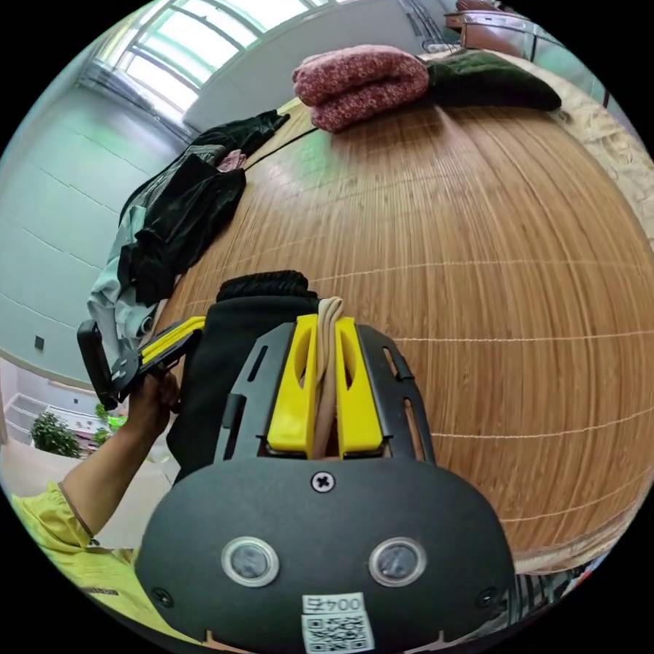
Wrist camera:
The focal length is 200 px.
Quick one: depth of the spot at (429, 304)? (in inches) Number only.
5.9
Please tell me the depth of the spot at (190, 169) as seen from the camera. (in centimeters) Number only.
41.9
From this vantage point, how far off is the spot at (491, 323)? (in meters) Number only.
0.121
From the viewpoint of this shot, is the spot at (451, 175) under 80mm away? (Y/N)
N
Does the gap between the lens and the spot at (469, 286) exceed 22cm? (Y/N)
N
